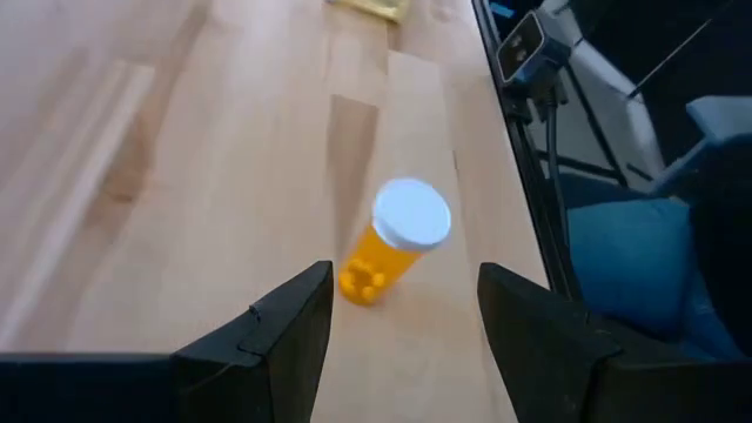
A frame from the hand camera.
Up or down relative to the camera picture to get the arm pointing at the yellow-orange medicine bottle at column 408, row 228?
up
